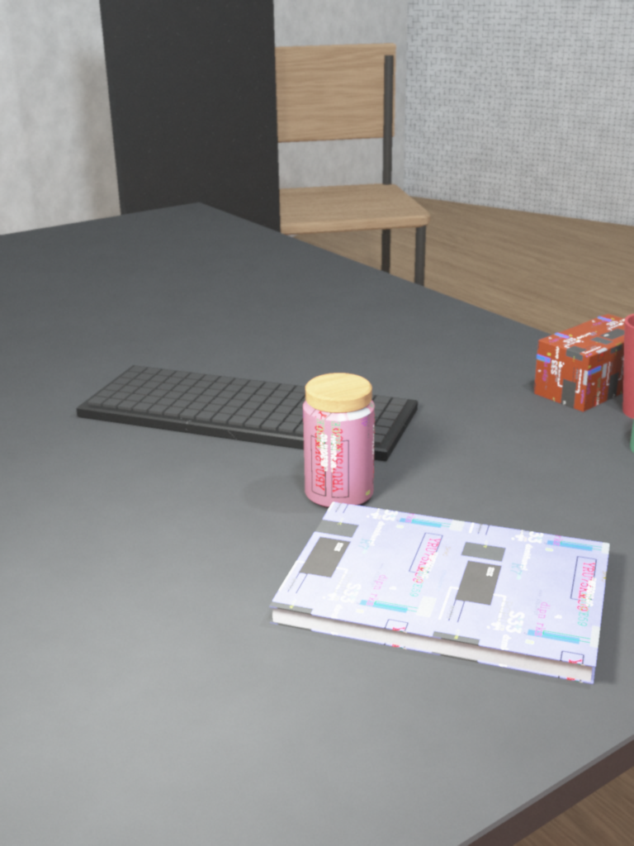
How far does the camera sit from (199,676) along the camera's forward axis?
2.343 feet

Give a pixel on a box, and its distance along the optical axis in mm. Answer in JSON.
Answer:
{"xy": [582, 363], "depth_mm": 1087}

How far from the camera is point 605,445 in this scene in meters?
1.032

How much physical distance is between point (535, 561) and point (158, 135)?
1.701 m

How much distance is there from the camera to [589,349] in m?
1.096

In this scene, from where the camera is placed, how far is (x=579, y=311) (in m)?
3.285

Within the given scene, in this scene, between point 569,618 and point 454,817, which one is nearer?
point 454,817

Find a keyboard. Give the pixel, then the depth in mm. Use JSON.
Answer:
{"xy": [228, 408], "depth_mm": 1088}

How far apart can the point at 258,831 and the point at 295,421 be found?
527 mm

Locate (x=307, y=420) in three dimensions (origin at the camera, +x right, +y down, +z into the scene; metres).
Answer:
(-0.009, -0.002, 0.896)

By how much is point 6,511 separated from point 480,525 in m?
0.437

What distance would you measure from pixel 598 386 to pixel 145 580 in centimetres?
56.5

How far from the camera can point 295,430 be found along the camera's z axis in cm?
103.7

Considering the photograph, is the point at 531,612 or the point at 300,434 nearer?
the point at 531,612

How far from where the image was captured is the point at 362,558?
2.686 ft

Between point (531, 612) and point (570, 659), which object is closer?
point (570, 659)

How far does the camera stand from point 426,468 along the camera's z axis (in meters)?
0.994

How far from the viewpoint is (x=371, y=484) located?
926 mm

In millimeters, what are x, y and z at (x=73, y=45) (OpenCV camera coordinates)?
(-738, -1144, 3022)
